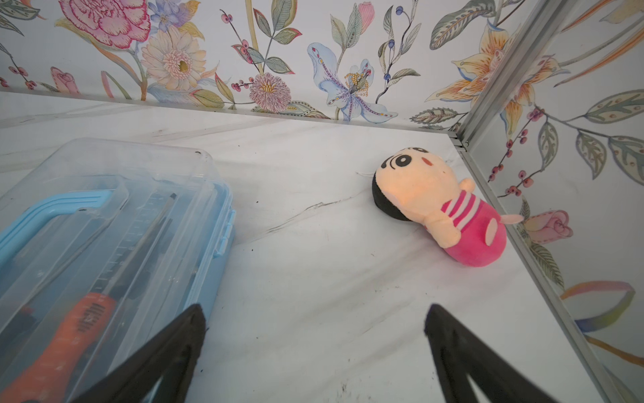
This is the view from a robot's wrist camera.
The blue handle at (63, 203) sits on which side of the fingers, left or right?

left

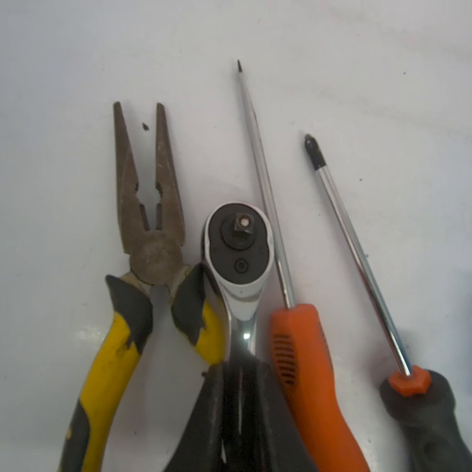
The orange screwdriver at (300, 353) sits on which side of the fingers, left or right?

right

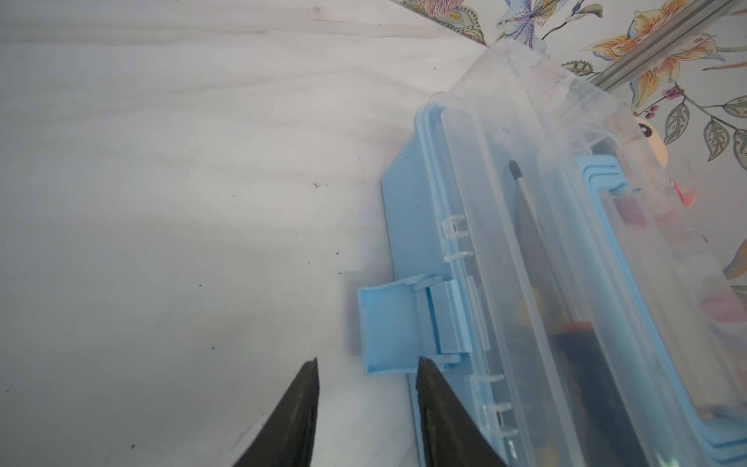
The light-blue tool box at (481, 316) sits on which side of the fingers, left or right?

right

